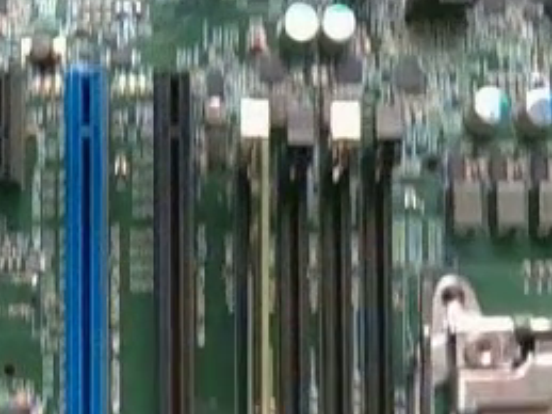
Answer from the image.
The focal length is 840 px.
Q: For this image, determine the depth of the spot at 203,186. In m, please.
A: ~0.203 meters
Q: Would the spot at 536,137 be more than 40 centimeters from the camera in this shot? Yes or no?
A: No
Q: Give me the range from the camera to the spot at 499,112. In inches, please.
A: ~8.1 inches
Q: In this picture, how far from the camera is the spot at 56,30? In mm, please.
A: ~204 millimeters
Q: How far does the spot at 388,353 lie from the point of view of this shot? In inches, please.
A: ~7.9 inches
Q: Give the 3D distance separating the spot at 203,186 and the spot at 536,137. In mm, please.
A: ~83 millimeters
